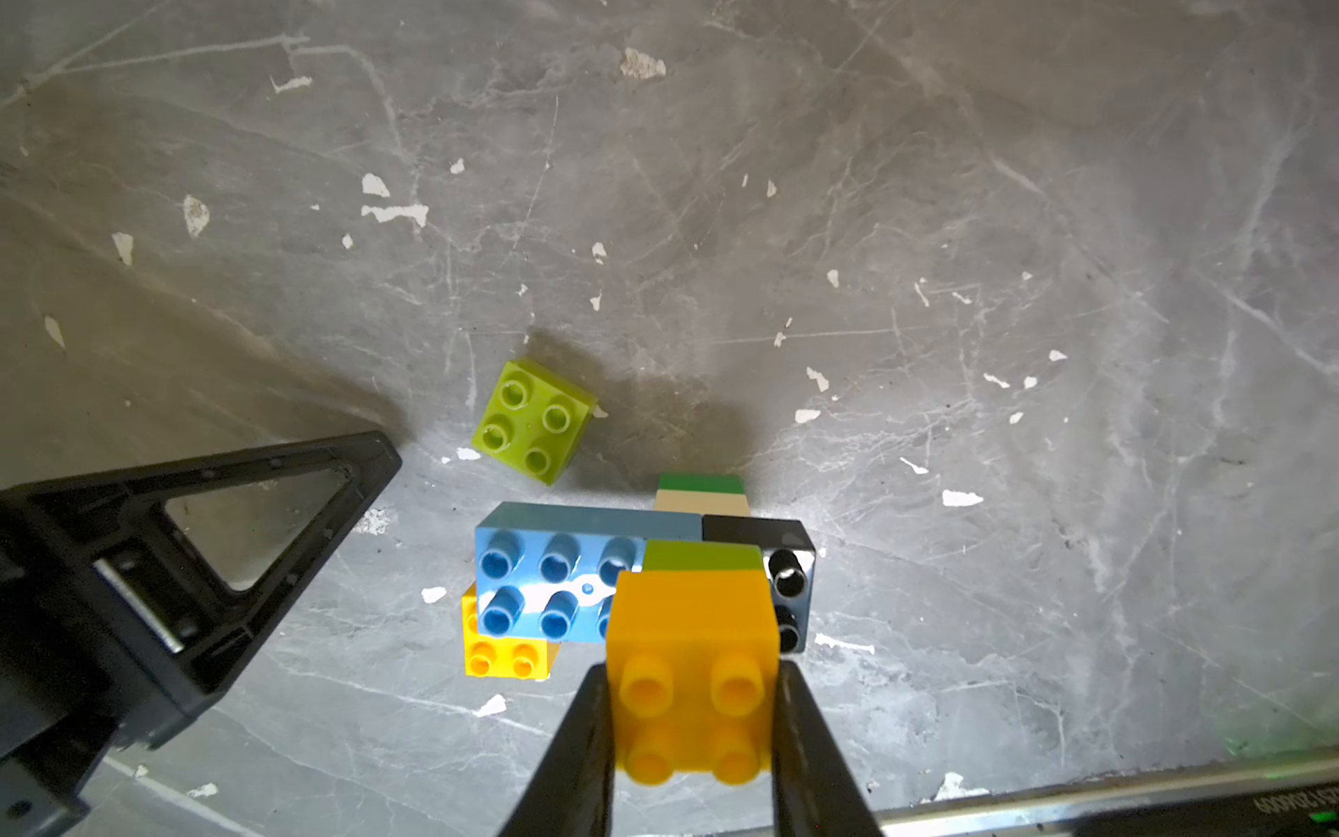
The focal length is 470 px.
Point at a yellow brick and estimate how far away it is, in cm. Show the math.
Pixel: (690, 646)
Edge pixels: (608, 677), (775, 677)
Apparent size = 775 - 608 = 167 px
Real size: about 3.1 cm
Depth = focal length * real size / apparent size = 470 * 3.1 / 167 = 8.7 cm
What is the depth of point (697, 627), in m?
0.087
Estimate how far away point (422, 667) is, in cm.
20.3
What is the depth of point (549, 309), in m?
0.177
